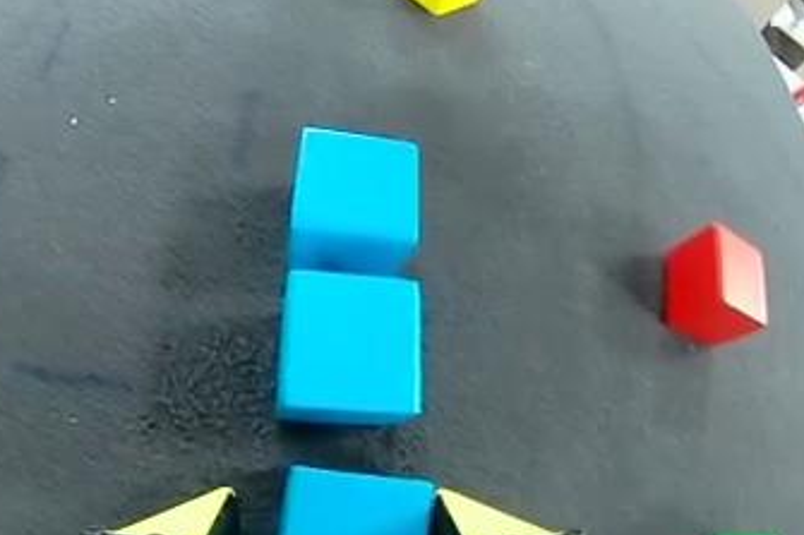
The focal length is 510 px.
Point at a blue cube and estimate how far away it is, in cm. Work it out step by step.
Pixel: (354, 221)
Edge pixels: (294, 197), (419, 206)
Size in the image = √((419 - 294)² + (206 - 197)²) = 125 px
Real size ≈ 3.1 cm
Depth = focal length · real size / size in the image = 510 · 3.1 / 125 = 12.6 cm
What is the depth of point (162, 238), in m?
0.141
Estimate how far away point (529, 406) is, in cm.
13.9
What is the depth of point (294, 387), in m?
0.104
